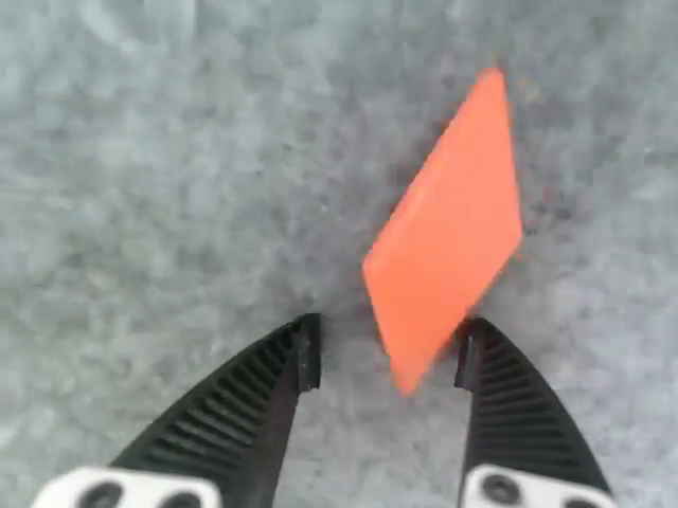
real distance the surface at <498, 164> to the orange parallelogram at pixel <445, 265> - 2.4 cm.
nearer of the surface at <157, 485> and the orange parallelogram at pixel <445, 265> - The surface at <157, 485>.
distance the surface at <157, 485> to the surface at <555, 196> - 9.9 cm.
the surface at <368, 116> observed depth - 10.5 cm.
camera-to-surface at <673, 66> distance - 10.3 cm.
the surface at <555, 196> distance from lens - 11.2 cm.
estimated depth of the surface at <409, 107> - 10.4 cm.
